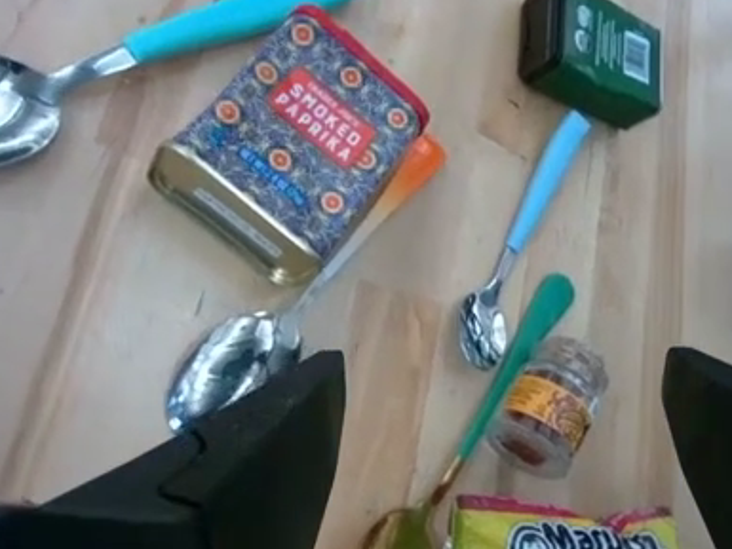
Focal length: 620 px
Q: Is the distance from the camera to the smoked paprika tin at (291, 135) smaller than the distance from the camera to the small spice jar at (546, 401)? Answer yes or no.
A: yes
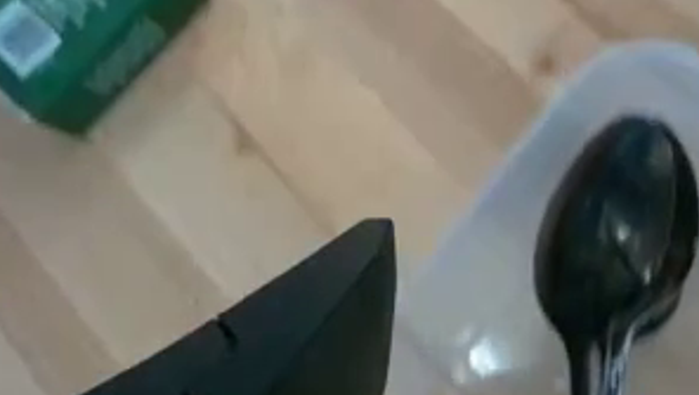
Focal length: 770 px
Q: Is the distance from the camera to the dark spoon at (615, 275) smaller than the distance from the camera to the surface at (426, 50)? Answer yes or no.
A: yes
